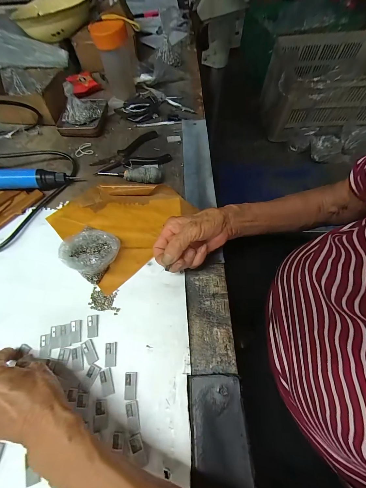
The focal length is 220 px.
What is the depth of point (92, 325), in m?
0.294
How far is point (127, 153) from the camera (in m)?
0.436
